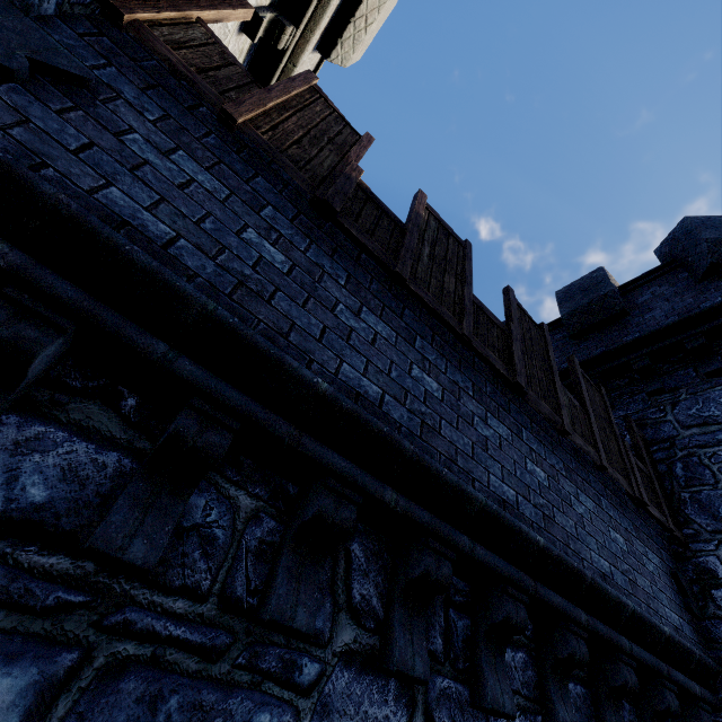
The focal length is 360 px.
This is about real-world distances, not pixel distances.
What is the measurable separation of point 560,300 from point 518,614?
935 centimetres

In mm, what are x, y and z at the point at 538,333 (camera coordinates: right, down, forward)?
(2849, -443, 5789)

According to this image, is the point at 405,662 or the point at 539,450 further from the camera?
the point at 539,450

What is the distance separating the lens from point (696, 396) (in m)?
7.15

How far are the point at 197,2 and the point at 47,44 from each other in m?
1.75

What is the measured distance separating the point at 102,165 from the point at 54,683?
8.86 feet

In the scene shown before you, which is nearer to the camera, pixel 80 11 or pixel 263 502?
pixel 263 502

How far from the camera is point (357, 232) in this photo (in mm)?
3400

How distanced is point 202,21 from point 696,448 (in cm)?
956

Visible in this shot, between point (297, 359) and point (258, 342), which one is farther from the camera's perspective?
point (297, 359)

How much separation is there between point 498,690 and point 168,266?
3914 mm

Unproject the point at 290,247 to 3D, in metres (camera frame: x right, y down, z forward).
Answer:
(-0.60, -0.97, 3.08)

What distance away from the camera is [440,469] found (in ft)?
9.66

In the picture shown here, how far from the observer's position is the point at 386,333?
3439 millimetres

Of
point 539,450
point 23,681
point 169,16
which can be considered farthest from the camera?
point 539,450

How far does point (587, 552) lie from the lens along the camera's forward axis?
4098 mm

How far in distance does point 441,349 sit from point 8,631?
3663 mm

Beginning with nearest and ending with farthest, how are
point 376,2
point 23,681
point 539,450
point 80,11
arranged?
1. point 23,681
2. point 80,11
3. point 539,450
4. point 376,2

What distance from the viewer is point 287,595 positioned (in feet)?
6.99

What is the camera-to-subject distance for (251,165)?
127 inches

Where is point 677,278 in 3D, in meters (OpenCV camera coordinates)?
(7.44, -1.95, 8.48)

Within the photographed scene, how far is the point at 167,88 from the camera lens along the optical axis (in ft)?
9.72

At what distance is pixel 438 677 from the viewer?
2.73 m
